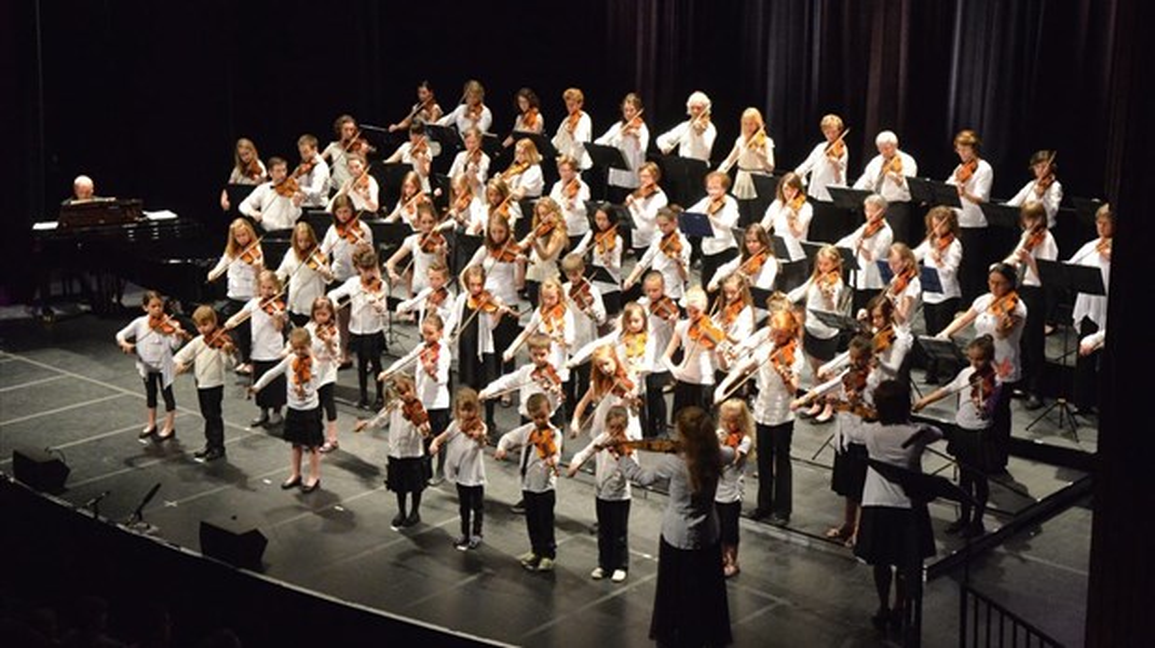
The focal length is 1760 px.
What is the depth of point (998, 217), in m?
13.203
